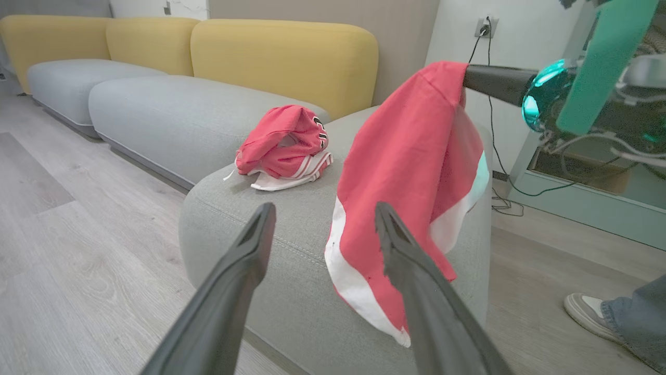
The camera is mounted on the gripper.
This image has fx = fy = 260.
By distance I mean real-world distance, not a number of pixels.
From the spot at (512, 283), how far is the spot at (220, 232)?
roughly 908 millimeters
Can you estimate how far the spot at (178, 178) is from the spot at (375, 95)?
roughly 979 millimeters
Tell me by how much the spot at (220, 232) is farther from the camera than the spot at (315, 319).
roughly 74 millimeters
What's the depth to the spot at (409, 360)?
roughly 324 millimeters
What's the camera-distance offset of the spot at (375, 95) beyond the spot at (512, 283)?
roughly 487 millimeters
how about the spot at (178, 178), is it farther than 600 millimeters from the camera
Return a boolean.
true
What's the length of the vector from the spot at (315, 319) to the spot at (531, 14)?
roughly 1431 millimeters
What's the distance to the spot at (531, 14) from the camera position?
roughly 1038 millimeters
